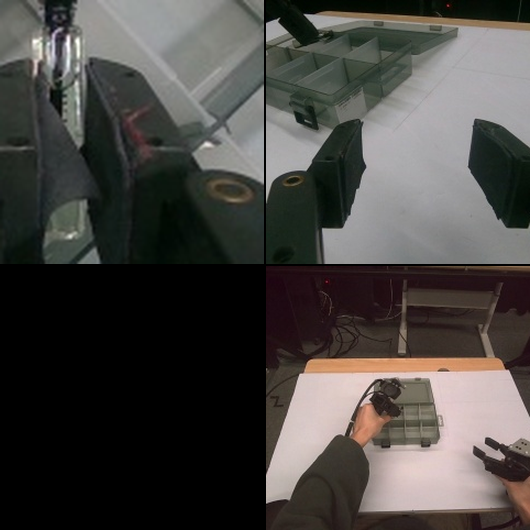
- Where along the depth axis is the surface at x=23, y=143, counting from the camera in centimeters? Roughly is fine. Write numbers in words.
- eight centimetres
- Which lies at the greater depth: the surface at x=212, y=51 or the surface at x=58, y=33?
- the surface at x=212, y=51
- Let me check the distance from the surface at x=58, y=33 to the surface at x=23, y=143. [centimeters] Roughly is fine. Write numbers in words.
- two centimetres
- How far into the scene is the surface at x=143, y=103, counting from the camera in centimeters? Roughly is fine. Write numbers in words.
- nine centimetres
- the depth at the surface at x=208, y=85 in centimeters? Roughly is fine. Write numbers in words.
- sixteen centimetres
- What's the straight distance from the surface at x=208, y=85 over to the surface at x=143, y=103 in centimeters? Roughly is fine. Write numbers in words.
- eight centimetres
- please estimate depth for the surface at x=110, y=110
[centimeters] Roughly is fine. Write numbers in words.
- nine centimetres
